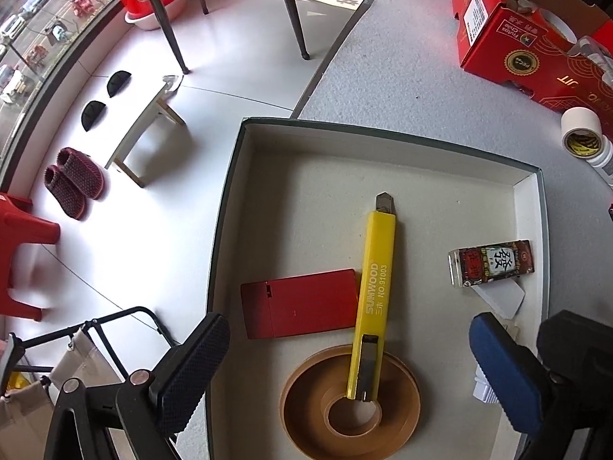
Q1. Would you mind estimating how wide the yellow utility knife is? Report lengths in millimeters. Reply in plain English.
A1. 17 mm

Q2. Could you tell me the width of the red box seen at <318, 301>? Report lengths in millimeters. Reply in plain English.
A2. 33 mm, roughly.

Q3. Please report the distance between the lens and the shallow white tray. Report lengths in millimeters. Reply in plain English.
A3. I'd say 184 mm.

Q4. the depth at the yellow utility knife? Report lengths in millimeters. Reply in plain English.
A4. The yellow utility knife sits about 172 mm away.

